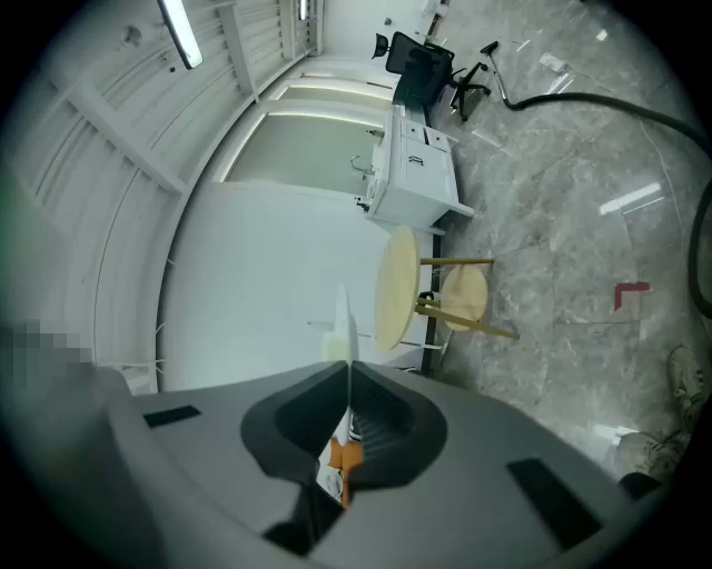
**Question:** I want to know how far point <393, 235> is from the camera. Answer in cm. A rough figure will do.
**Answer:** 87

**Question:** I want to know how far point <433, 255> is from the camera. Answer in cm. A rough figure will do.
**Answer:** 154

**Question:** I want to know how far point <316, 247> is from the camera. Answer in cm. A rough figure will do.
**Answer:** 141

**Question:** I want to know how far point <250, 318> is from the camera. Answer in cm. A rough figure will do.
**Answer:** 126

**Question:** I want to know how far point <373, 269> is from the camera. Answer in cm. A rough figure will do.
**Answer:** 144

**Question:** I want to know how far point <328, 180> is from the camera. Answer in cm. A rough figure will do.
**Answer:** 161

